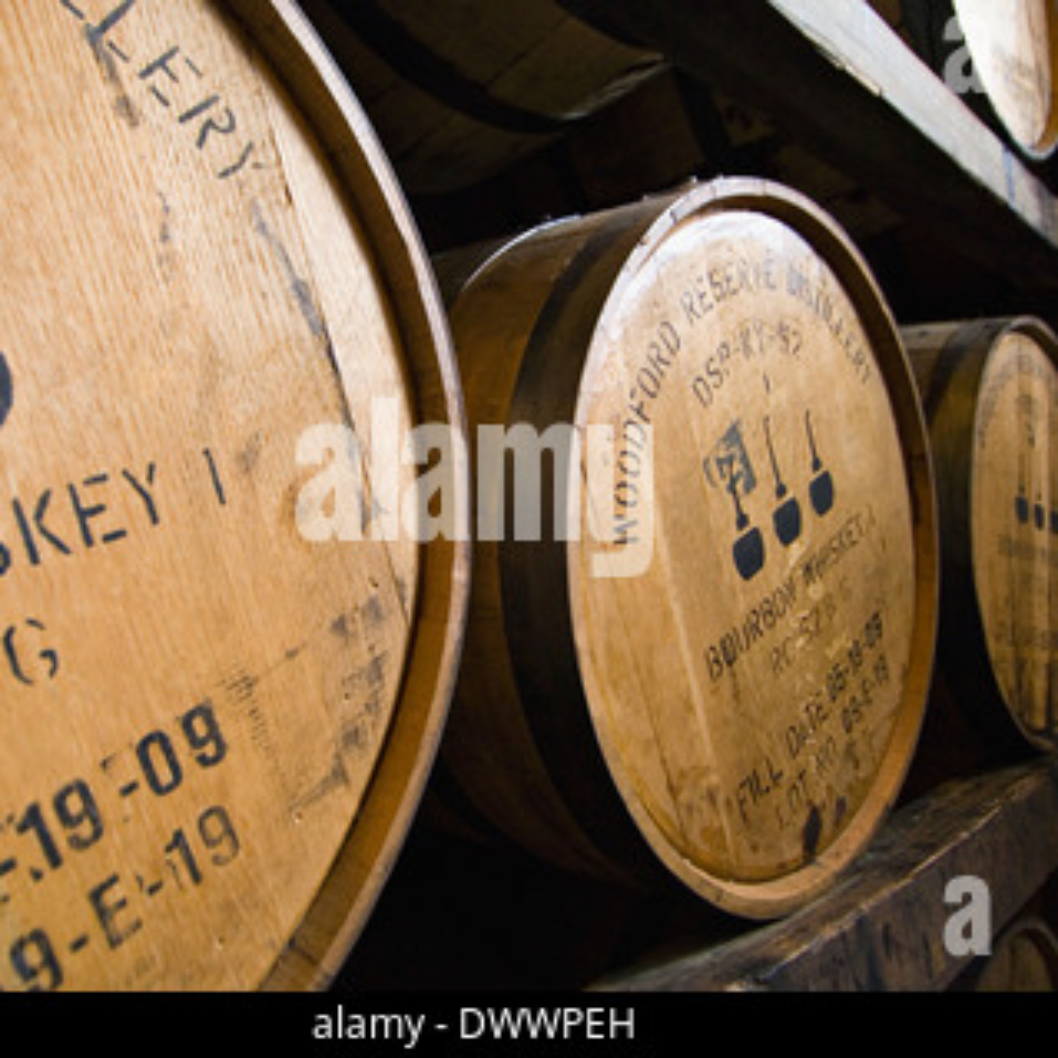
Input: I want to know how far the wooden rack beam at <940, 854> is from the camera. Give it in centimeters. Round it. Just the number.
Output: 107
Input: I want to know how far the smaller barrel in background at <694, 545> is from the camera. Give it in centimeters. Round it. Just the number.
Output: 83
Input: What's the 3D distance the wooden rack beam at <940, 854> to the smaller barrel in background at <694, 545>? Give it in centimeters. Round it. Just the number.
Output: 48
